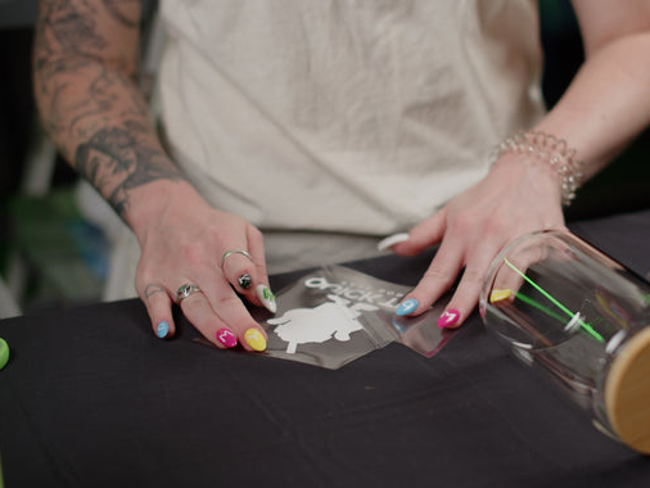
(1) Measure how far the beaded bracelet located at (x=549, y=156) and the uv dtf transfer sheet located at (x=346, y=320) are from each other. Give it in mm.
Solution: Roughly 207 mm
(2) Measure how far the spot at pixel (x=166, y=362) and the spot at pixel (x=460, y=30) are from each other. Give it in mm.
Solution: Roughly 369 mm
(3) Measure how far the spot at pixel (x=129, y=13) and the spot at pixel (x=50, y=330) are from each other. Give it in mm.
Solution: Roughly 311 mm
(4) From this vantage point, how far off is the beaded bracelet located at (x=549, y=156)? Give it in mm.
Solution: Roughly 723 mm
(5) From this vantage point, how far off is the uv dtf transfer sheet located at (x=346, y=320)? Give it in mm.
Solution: Roughly 612 mm
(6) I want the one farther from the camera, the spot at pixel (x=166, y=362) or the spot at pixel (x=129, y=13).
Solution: The spot at pixel (x=129, y=13)
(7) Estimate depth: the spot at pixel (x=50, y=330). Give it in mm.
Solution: Roughly 607 mm
